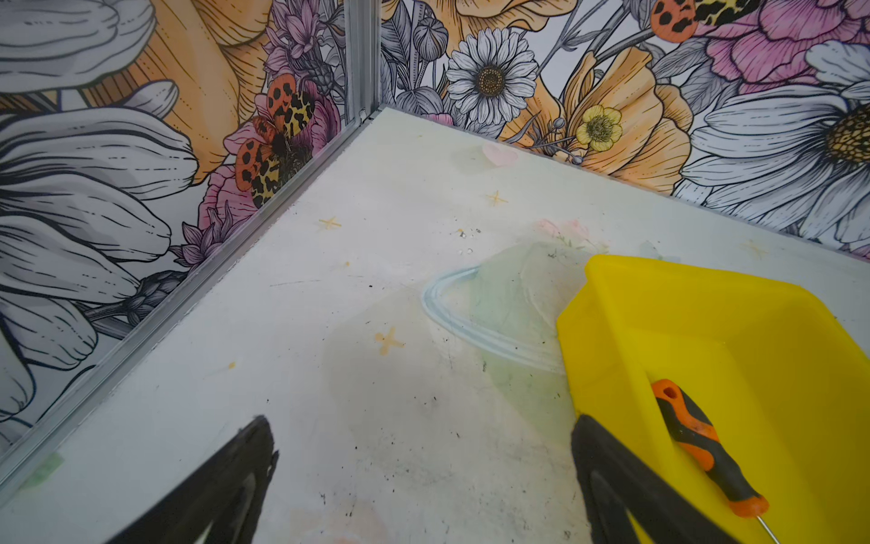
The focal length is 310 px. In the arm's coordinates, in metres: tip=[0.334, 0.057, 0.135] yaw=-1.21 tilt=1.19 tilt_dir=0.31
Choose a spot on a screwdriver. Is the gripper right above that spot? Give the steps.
Screwdriver: at (690, 427)
Spot straight below the gripper: (398, 496)
Gap right in the picture ≈ 0.197 m
Gap up in the picture ≈ 0.034 m
Picture right, in the arm's axes = (cos(yaw), sin(yaw)) = (cos(-1.21), sin(-1.21)) = (0.353, -0.936)
Picture up, in the arm's axes = (-sin(yaw), cos(yaw)) = (0.936, 0.353)
Move = gap right · picture right + gap up · picture up = 0.197 · (0.353, -0.936) + 0.034 · (0.936, 0.353) = (0.101, -0.172) m
Goal = tip + move = (0.334, 0.057) + (0.101, -0.172) = (0.435, -0.115) m
Distance to move = √(0.101² + (-0.172)²) = 0.199 m
Lined up (within 0.02 m)? 0.199 ≥ 0.02, so no
